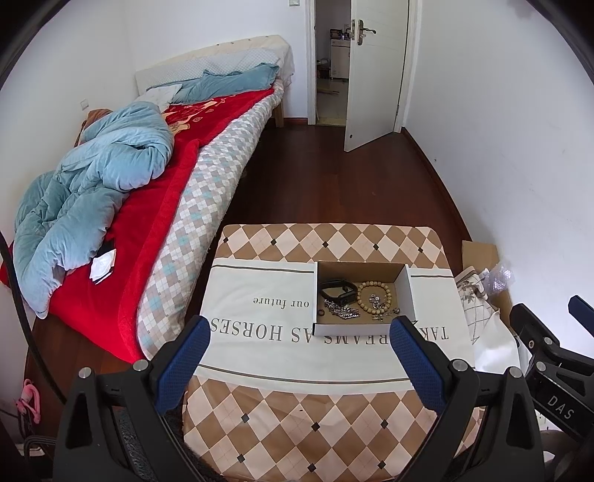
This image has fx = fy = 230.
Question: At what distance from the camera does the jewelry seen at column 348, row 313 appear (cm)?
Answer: 42 centimeters.

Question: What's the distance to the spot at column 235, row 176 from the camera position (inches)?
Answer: 30 inches.

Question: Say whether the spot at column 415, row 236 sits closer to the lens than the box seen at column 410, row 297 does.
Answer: No.

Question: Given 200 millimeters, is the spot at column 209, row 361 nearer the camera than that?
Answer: No.

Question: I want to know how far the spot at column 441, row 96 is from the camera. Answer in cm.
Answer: 108 centimeters.

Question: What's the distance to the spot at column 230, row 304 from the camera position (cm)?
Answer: 44 centimeters.

